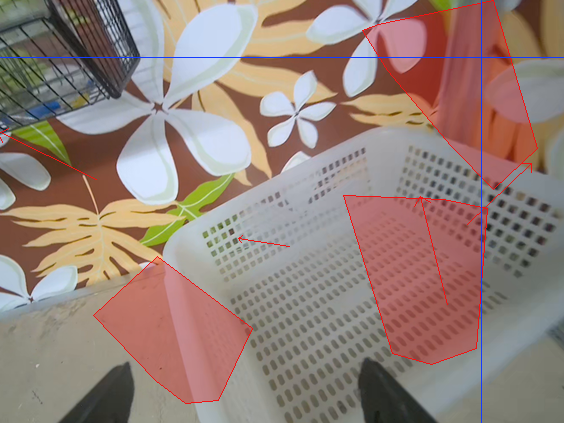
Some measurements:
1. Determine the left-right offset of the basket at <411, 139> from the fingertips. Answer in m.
0.220 m right.
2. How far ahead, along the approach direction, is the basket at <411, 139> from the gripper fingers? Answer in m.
0.320 m.
